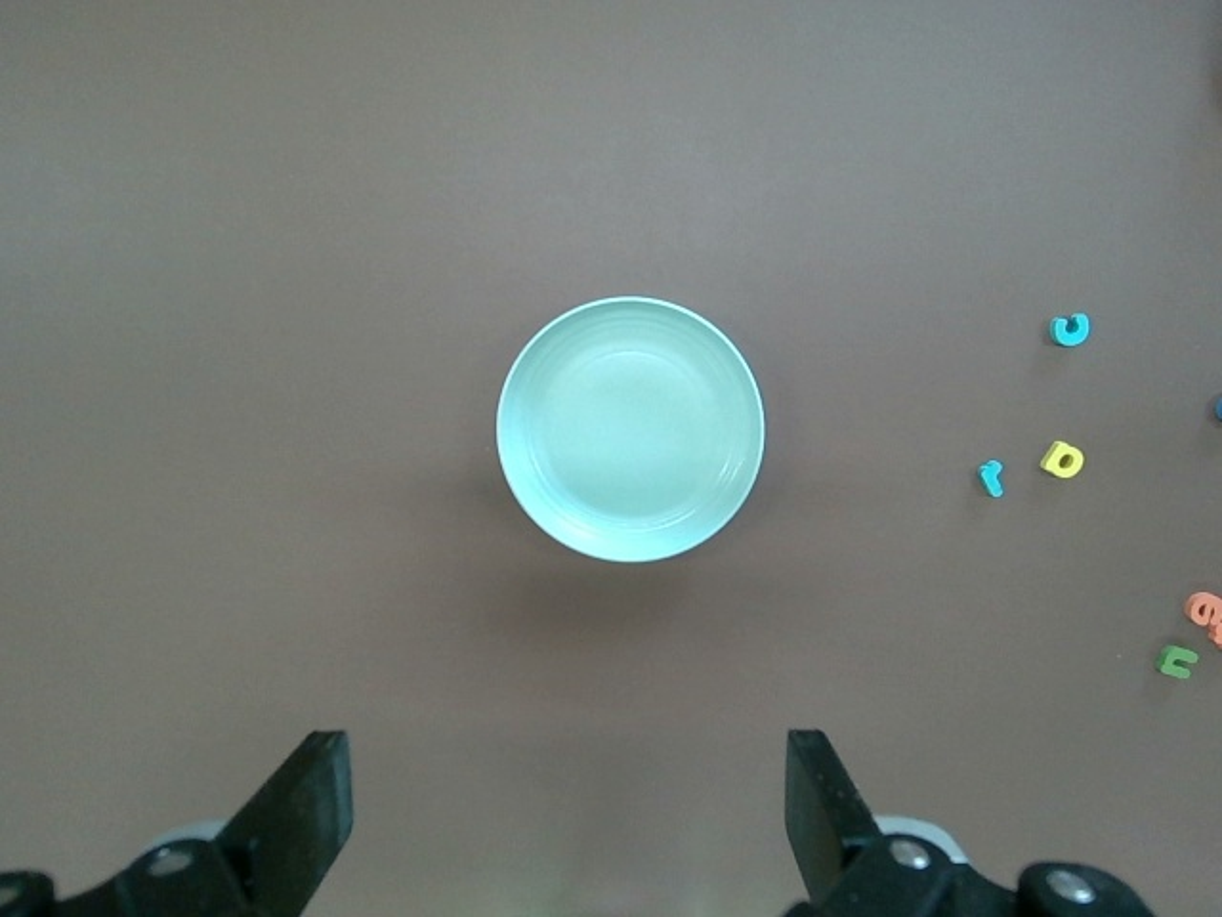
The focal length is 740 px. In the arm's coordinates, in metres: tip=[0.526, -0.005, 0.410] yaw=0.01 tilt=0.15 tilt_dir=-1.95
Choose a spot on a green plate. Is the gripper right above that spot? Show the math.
Green plate: at (631, 430)
Going straight down, the gripper lands at: (634, 424)
Gap right in the image ~ -0.002 m
Gap up in the image ~ -0.005 m
Image right, in the arm's axes = (cos(yaw), sin(yaw)) = (cos(0.01), sin(0.01)) = (1.000, 0.010)
Image up, in the arm's axes = (-sin(yaw), cos(yaw)) = (-0.010, 1.000)
Move = gap right * image right + gap up * image up = -0.002 * (1.000, 0.010) + (-0.005) * (-0.010, 1.000) = (-0.002, -0.005) m
Goal = tip + move = (0.526, -0.005) + (-0.002, -0.005) = (0.524, -0.010) m
Length of the move = sqrt((-0.002)**2 + (-0.005)**2) = 0.005 m
Lined up (within 0.02 m)? 0.005 < 0.02, so yes
